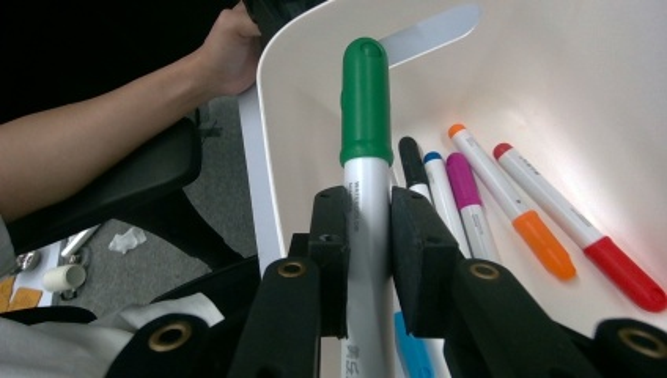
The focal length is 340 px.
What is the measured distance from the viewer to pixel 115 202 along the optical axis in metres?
0.34

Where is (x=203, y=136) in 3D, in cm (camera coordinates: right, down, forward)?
(-51.6, -21.0, 136.1)

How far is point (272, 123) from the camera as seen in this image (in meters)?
0.17

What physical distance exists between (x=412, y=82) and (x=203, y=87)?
8.32 inches

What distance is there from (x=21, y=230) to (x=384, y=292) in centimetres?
43.3

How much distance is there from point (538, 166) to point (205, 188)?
46.25 inches

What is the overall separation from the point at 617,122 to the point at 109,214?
0.43m

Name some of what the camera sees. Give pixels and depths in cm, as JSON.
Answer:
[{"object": "green-capped marker", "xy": [365, 197], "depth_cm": 9.5}]

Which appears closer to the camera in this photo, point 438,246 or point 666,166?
point 438,246

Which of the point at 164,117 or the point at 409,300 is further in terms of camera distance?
the point at 164,117

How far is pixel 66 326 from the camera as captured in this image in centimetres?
36.9

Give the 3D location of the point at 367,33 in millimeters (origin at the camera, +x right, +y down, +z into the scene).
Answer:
(20, -92, 202)

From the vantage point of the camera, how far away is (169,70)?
33.2 centimetres

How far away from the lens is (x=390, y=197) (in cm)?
10.4

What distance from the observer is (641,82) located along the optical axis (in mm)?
174

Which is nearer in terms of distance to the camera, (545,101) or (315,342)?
(315,342)

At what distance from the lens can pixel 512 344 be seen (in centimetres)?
4.9

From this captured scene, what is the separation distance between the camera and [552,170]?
24.7 cm
